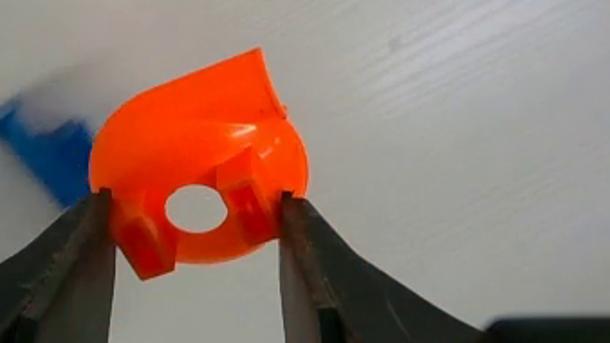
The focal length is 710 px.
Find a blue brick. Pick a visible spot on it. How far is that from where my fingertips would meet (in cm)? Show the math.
Where the fingertips would meet: at (196, 215), depth: about 14.9 cm
Blue brick: at (46, 145), depth: about 21.6 cm
Forward = object depth - fingertip depth = 21.6 - 14.9 = 6.7 cm
Right of the fingertips: about -4.9 cm
Down from the fingertips: about -1.3 cm
Distance = sqrt(forward^2 + right^2 + down^2) = sqrt(6.7^2 + (-4.9)^2 + (-1.3)^2) = 8.4 cm
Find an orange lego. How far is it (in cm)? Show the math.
Location: (186, 136)
Edges: (162, 85), (237, 257)
Apparent size = sqrt((237 - 162)^2 + (257 - 85)^2) = 188 px
Actual size: about 4.0 cm
Distance = focal length * actual size / apparent size = 710 * 4.0 / 188 = 15.1 cm
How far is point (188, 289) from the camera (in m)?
0.247
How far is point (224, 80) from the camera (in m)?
0.142
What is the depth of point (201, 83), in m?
0.142
